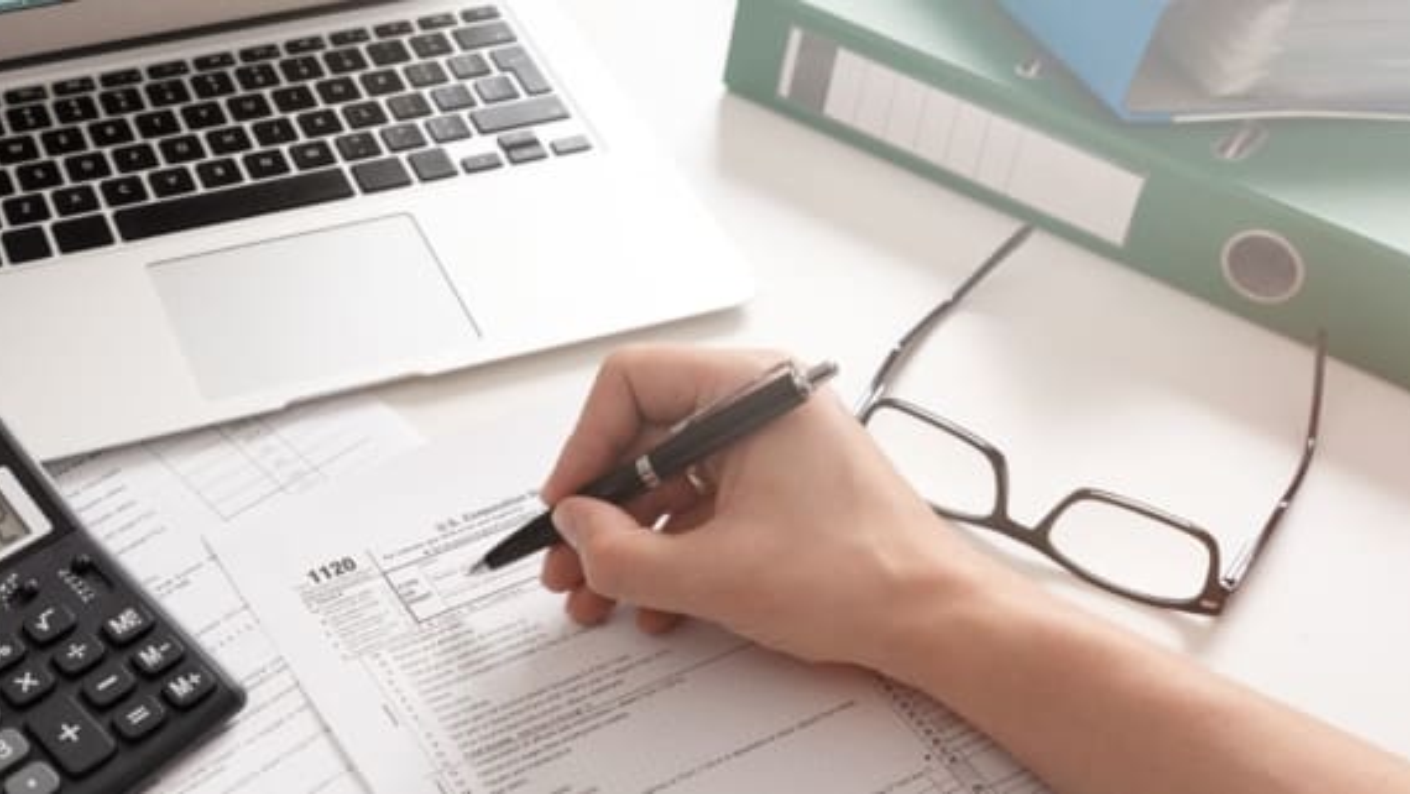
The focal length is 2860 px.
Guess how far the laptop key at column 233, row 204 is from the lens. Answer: 105.0cm
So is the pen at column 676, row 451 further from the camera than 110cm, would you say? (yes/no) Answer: no
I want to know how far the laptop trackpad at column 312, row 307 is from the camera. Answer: 101.5cm
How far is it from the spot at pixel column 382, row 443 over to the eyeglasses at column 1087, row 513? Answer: 23.7cm
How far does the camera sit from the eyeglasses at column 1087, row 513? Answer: 95.4cm
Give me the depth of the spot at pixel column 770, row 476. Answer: 89.6cm
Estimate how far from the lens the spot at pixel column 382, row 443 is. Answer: 97.4cm
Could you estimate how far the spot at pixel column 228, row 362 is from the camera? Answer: 99.0cm
